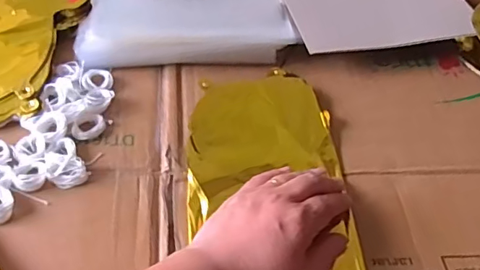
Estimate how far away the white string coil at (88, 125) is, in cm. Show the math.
Opposite edges: (70, 127), (106, 127)
True span ≈ 3.2 cm
Apparent span = 106 − 70 = 36 px
Focal length ≈ 500 px
Depth = focal length × true span / apparent span = 500 × 3.2 / 36 = 44.4 cm
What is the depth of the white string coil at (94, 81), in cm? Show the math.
Opposite edges: (80, 81), (113, 79)
True span ≈ 3.3 cm
Apparent span = √((113 − 80)² + (81 − 79)²) = 33 px
Depth = focal length × true span / apparent span = 500 × 3.3 / 33 = 50.0 cm
